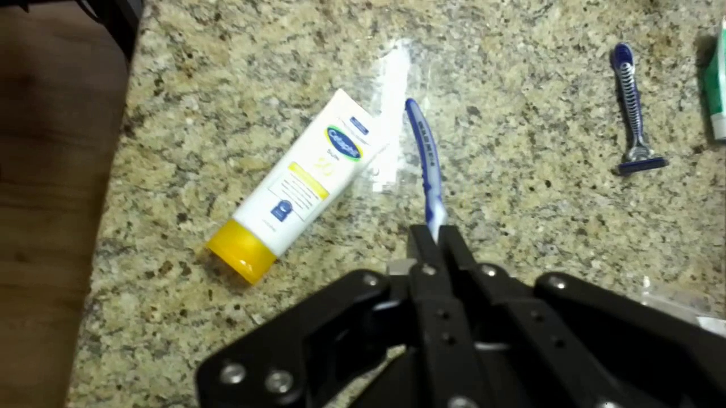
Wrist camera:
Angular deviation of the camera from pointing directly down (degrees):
14
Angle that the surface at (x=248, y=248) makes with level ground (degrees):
7
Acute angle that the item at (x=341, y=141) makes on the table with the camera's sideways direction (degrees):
51
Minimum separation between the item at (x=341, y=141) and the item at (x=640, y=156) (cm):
22
